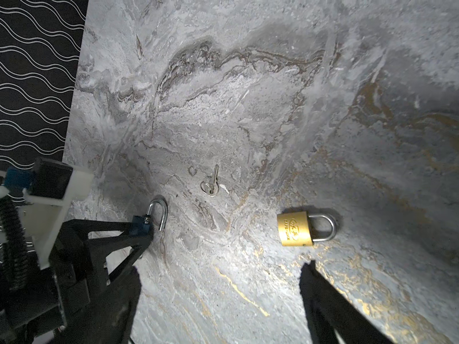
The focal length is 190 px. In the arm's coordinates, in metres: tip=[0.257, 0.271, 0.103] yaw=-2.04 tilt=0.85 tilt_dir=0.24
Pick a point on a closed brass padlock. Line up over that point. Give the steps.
Closed brass padlock: pixel (295, 229)
Where the gripper would land: (280, 241)
Error right in the picture ≈ 0.017 m
Error up in the picture ≈ 0.013 m
Picture right, in the arm's axes = (cos(yaw), sin(yaw)) = (cos(-2.04), sin(-2.04)) = (-0.452, -0.892)
Picture up, in the arm's axes = (-sin(yaw), cos(yaw)) = (0.892, -0.452)
Move = error right × picture right + error up × picture up = 0.017 × (-0.452, -0.892) + 0.013 × (0.892, -0.452) = (0.004, -0.021) m
Goal = tip + move = (0.257, 0.271) + (0.004, -0.021) = (0.261, 0.250) m
Distance to move = √(0.004² + (-0.021)²) = 0.021 m
Lined up to begin with (within 0.02 m)? 0.021 ≥ 0.02, so no
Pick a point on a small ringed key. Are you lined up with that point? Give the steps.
Small ringed key: pixel (211, 184)
Where the gripper would land: (280, 241)
Error right in the picture ≈ -0.072 m
Error up in the picture ≈ 0.050 m
Picture right, in the arm's axes = (cos(yaw), sin(yaw)) = (cos(-2.04), sin(-2.04)) = (-0.452, -0.892)
Picture up, in the arm's axes = (-sin(yaw), cos(yaw)) = (0.892, -0.452)
Move = error right × picture right + error up × picture up = -0.072 × (-0.452, -0.892) + 0.050 × (0.892, -0.452) = (0.077, 0.042) m
Goal = tip + move = (0.257, 0.271) + (0.077, 0.042) = (0.334, 0.313) m
Distance to move = √(0.077² + 0.042²) = 0.088 m
Lined up (within 0.02 m)? 0.088 ≥ 0.02, so no
